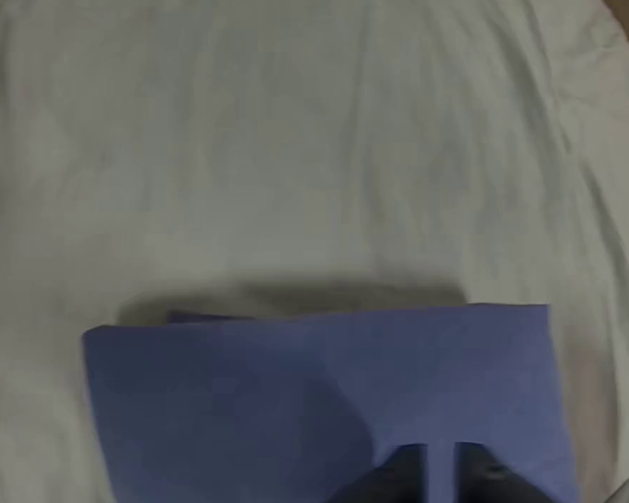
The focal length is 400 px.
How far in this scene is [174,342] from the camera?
0.481ft

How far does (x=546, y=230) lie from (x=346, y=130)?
0.167 meters

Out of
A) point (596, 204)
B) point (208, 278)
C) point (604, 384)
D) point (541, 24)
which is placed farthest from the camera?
point (541, 24)

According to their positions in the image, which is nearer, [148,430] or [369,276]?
[148,430]

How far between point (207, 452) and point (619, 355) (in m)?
0.306

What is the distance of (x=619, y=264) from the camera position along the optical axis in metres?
0.287

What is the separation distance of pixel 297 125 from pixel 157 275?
114mm

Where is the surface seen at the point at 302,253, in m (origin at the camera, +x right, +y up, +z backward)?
(-0.006, -0.001, -0.207)

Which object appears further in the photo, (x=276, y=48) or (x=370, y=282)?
(x=276, y=48)

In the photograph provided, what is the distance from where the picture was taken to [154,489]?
0.130m

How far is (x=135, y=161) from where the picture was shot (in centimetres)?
19.7

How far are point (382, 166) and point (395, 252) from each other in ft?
0.182

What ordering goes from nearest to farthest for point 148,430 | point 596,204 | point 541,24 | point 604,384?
1. point 148,430
2. point 604,384
3. point 596,204
4. point 541,24

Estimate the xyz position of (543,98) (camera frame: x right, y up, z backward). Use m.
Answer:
(0.212, 0.156, -0.332)

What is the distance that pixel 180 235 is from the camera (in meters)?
0.192

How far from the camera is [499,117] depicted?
0.974 feet

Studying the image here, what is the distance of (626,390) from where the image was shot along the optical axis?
242mm

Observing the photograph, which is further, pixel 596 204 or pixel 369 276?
pixel 596 204

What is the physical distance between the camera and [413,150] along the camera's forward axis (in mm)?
253

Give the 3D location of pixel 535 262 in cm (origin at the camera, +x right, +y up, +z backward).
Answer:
(15.4, -0.7, -25.4)

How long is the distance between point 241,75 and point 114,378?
17.8 centimetres

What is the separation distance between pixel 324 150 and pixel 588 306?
0.227 meters

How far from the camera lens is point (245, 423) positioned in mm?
137
